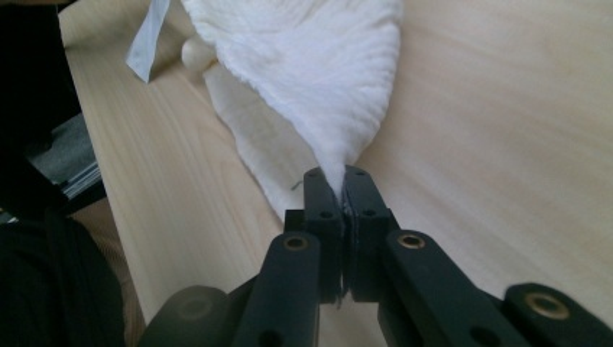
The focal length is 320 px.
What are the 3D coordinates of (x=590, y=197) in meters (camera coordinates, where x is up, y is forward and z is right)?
(-0.009, 0.120, 0.110)

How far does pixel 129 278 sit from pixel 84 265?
0.128 feet

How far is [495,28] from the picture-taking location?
0.601 ft

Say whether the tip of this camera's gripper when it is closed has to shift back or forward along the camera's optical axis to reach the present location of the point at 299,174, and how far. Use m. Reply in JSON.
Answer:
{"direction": "forward", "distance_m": 0.049}

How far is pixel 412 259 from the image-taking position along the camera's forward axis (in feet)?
0.205

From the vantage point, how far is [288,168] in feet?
0.542

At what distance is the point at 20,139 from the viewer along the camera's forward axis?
1335mm

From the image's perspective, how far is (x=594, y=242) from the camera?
112 millimetres

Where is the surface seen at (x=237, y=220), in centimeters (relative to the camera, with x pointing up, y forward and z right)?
(-2.4, 15.8, -3.4)

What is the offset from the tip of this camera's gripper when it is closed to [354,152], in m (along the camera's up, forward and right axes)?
(0.015, 0.013, 0.011)

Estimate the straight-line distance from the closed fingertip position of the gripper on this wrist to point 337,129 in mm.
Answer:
26

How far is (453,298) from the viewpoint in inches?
2.03

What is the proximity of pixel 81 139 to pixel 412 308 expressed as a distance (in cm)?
174.2

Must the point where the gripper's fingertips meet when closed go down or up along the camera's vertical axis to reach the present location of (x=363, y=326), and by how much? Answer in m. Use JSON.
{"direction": "down", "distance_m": 0.051}

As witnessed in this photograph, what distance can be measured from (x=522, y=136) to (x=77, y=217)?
365 millimetres

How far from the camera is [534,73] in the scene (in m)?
0.158

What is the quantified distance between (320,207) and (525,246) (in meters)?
0.088

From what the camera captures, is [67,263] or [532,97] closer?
[532,97]

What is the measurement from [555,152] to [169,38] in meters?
0.305

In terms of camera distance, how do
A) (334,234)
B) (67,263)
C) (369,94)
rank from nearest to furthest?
1. (334,234)
2. (369,94)
3. (67,263)

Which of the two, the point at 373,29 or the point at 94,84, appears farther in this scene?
the point at 94,84

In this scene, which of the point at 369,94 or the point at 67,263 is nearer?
the point at 369,94

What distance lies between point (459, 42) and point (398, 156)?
3.49 inches

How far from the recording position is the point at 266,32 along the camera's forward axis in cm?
19.6

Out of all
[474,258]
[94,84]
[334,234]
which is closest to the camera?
[334,234]

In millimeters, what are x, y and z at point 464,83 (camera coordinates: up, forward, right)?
(48, 167, 85)

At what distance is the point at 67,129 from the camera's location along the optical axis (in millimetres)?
1524
